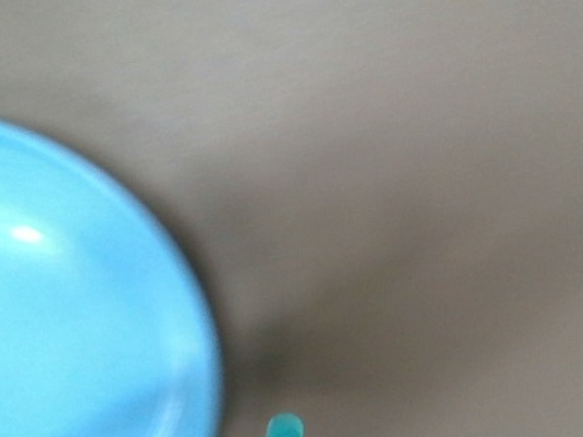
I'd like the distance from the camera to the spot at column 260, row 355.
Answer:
~24.0 centimetres
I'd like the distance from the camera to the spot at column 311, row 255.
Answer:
~23.7 centimetres
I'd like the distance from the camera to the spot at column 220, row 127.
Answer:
~22.8 centimetres
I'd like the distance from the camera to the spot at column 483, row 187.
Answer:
~23.7 centimetres
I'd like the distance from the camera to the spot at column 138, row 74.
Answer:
~22.4 centimetres
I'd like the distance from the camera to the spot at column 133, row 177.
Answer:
~22.9 centimetres
